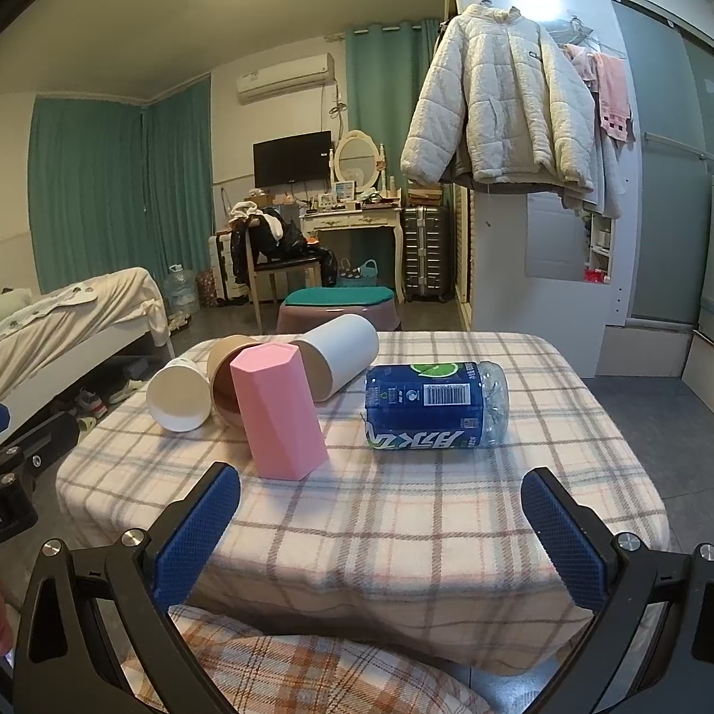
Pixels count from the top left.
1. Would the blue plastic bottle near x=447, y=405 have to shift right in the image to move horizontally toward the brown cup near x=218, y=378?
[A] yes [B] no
[B]
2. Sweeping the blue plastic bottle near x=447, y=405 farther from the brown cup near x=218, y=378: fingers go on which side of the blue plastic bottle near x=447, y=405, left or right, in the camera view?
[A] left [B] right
[A]
